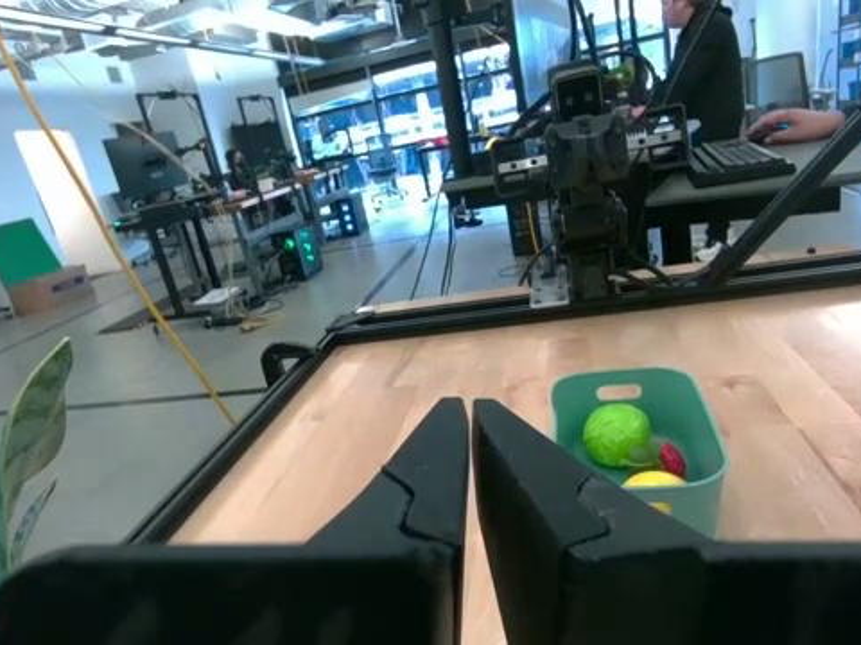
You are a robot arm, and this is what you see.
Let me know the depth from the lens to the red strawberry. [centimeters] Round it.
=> 39
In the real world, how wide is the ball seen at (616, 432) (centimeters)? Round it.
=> 5
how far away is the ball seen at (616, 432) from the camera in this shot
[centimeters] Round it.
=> 41
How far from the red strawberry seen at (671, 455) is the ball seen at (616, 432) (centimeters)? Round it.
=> 4
